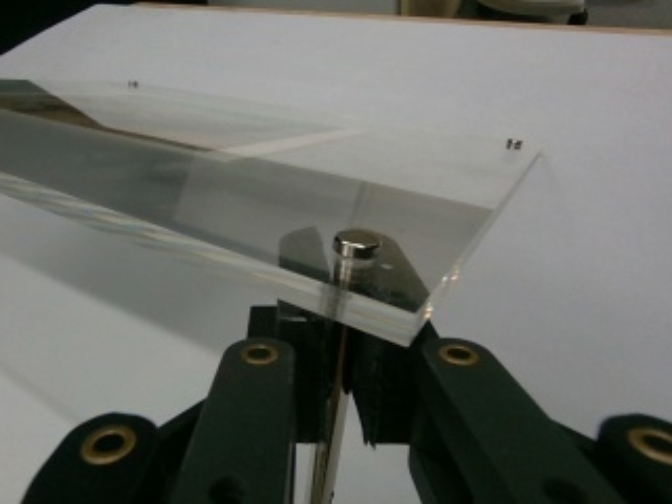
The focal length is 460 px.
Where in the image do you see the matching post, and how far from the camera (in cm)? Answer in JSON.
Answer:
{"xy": [355, 248], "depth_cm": 8.5}

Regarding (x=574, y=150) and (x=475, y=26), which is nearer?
(x=574, y=150)

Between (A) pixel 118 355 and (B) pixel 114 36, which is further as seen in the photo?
(B) pixel 114 36

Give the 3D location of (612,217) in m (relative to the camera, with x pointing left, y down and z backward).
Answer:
(-0.131, -0.017, -0.231)

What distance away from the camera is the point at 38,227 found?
271mm

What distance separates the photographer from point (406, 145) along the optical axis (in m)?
0.285

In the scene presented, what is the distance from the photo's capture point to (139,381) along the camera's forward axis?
19.1cm

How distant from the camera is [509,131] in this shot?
286 mm

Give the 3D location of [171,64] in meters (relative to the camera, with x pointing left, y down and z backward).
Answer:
(0.155, -0.177, -0.415)

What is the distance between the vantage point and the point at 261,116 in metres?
0.330

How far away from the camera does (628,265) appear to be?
0.211 meters

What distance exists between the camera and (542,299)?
20.2 cm

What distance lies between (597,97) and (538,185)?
9.7 centimetres

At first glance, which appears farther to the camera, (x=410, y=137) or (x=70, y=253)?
(x=410, y=137)

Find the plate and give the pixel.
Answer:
(192, 187)

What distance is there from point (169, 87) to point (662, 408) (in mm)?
389

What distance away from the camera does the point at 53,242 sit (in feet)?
0.853

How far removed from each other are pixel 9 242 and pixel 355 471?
0.248 metres

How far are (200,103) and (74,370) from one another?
0.769 ft
